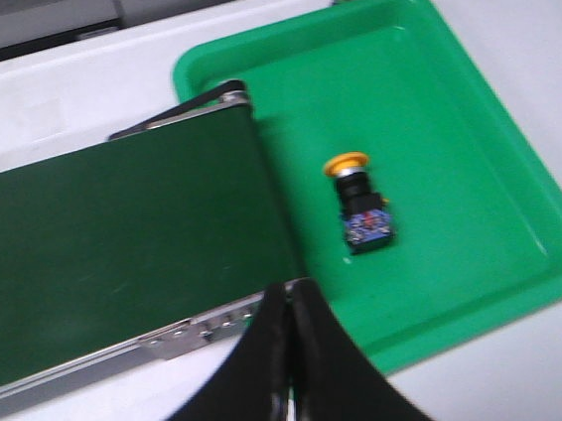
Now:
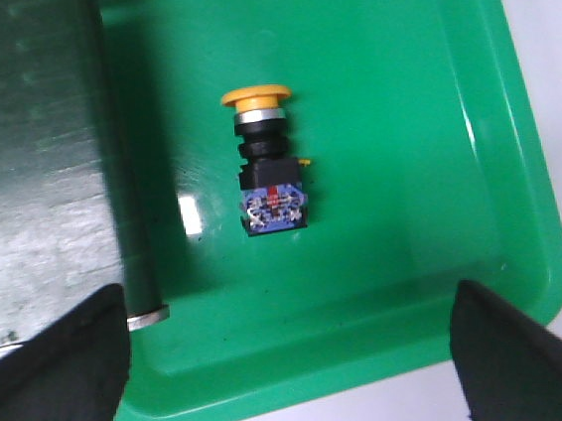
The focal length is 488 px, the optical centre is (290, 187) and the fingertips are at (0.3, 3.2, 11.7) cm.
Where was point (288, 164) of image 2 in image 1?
[374, 197]
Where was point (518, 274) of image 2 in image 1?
[559, 254]
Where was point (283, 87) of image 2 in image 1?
[362, 153]
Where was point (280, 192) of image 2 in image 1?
[372, 214]
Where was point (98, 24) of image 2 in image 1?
[253, 126]
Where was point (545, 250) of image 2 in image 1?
out of view
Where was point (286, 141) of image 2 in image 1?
[370, 187]
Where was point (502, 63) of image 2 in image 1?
[506, 126]
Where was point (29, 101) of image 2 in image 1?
[224, 165]
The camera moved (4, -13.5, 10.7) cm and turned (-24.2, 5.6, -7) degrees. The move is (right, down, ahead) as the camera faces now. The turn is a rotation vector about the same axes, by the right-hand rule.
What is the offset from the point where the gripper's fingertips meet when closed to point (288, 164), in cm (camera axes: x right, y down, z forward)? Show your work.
In image 1: (374, 197)
Lens distortion: small
Corrected for the turn = (374, 197) rotated by (24.2, -5.6, 7) degrees = (341, -10)
Parallax in y = -10 - 164 = -174 px
Pixels from centre = -10 - 187 = -197 px
Depth = (focal length * move down - pixels from centre * move ahead) / parallax = (488 * (-13.5) - (-197) * 10.7) / (-174) = (-6588 - (-2107.9)) / (-174) = -4480.1 / (-174) = 25.7 cm
Right of the camera = (x - centre x) * depth / focal length = (288 - 290) * 25.7 / 488 = -0.1 cm
Down from the camera = (y - centre y) * depth / focal length = (164 - 187) * 25.7 / 488 = -1.2 cm
From the fingertips = (right, down, depth) - fingertips = (-0.1, -1.2, 25.7) - (0.3, 3.2, 11.7) = (-0.4, -4.4, 14.0) cm
Between the fingers? no
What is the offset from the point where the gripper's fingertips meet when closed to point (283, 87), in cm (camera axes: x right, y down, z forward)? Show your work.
In image 1: (362, 153)
Lens distortion: small
Corrected for the turn = (362, 153) rotated by (24.2, -5.6, 7) degrees = (337, -65)
Parallax in y = -65 - 87 = -152 px
Pixels from centre = -65 - 187 = -252 px
Depth = (focal length * move down - pixels from centre * move ahead) / parallax = (488 * (-13.5) - (-252) * 10.7) / (-152) = (-6588 - (-2696.4)) / (-152) = -3891.6 / (-152) = 25.6 cm
Right of the camera = (x - centre x) * depth / focal length = (283 - 290) * 25.6 / 488 = -0.4 cm
Down from the camera = (y - centre y) * depth / focal length = (87 - 187) * 25.6 / 488 = -5.2 cm
From the fingertips = (right, down, depth) - fingertips = (-0.4, -5.2, 25.6) - (0.3, 3.2, 11.7) = (-0.7, -8.4, 13.9) cm
Between the fingers? no
